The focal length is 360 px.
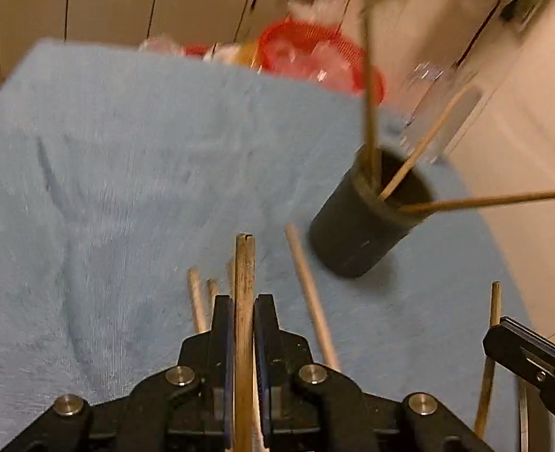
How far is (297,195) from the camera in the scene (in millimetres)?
372

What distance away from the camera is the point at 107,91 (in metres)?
0.37

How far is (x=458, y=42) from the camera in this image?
67.5 cm

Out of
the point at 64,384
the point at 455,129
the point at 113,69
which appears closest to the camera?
the point at 64,384

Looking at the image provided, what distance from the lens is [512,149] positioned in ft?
1.83

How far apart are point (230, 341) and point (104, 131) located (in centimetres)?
31.0

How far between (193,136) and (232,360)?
0.32 metres

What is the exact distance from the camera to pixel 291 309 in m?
0.28

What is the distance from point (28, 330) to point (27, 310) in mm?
15

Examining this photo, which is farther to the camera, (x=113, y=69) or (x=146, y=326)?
(x=113, y=69)

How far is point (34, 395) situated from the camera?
0.17 metres

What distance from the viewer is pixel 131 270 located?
24.9cm

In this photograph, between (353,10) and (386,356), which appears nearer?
(386,356)

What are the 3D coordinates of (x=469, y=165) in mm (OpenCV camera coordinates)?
(403, -119, 660)

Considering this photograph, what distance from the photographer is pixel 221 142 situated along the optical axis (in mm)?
380

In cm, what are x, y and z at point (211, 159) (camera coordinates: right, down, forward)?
(-6.7, -6.8, 35.7)

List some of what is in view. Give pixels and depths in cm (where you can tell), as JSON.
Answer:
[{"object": "blue cloth", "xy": [122, 193], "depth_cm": 28.8}, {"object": "wooden stick", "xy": [243, 280]}]

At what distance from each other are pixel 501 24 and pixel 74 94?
779 mm
